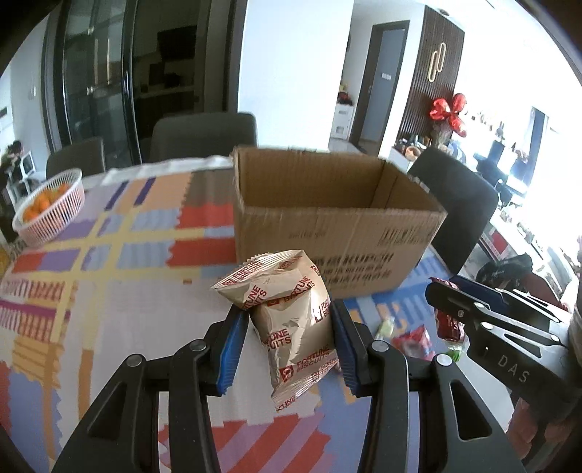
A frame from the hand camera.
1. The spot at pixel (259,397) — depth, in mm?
It's 194 mm away.
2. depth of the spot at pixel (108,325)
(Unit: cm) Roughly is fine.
Approximately 21 cm.
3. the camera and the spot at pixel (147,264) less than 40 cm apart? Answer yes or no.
Yes.
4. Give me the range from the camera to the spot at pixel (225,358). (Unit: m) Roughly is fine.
Close to 0.07 m.
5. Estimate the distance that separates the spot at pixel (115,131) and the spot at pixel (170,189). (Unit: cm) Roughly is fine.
About 132 cm.
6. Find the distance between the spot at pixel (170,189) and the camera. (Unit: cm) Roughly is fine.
It's roughly 45 cm from the lens.
